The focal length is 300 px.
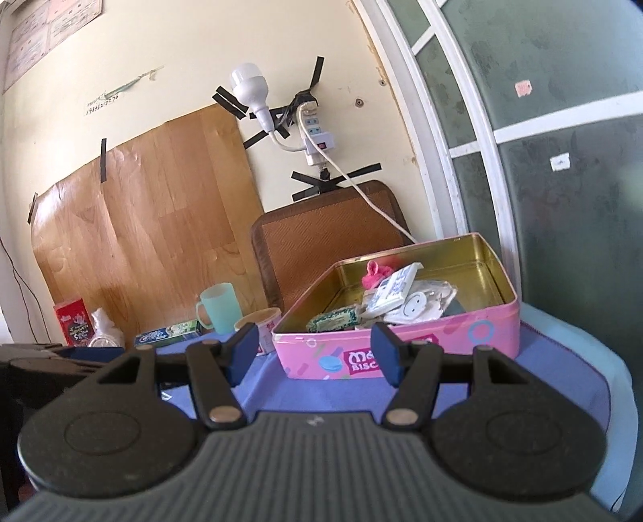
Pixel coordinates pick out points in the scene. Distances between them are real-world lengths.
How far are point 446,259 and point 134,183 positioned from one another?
0.760 m

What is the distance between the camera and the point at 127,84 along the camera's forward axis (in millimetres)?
620

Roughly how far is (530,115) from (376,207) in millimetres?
404

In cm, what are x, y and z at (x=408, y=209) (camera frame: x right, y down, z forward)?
(24.1, -13.0, 73.6)

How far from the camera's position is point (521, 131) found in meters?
0.343

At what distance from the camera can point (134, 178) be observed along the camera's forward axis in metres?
0.661

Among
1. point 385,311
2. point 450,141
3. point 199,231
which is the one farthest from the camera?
point 199,231

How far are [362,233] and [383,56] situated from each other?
18.82 inches

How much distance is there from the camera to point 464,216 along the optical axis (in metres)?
0.665

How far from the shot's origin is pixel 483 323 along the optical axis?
257mm

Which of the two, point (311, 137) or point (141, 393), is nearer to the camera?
point (141, 393)

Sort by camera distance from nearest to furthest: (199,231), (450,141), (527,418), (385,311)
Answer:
(527,418) < (385,311) < (450,141) < (199,231)

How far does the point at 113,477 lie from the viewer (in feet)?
0.106

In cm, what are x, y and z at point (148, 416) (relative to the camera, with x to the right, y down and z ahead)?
(-3.6, 3.4, 5.1)

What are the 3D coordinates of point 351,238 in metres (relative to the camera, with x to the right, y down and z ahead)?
(0.086, -0.049, 0.697)

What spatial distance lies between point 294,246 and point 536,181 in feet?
1.708

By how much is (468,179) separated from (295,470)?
27.54 inches

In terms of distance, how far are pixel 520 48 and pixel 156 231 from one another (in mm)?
839

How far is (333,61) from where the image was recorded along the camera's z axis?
0.663 metres

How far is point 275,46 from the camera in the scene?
64.5 cm

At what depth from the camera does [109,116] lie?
0.629m

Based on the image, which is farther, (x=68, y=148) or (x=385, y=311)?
(x=68, y=148)

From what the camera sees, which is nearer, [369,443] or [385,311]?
[369,443]
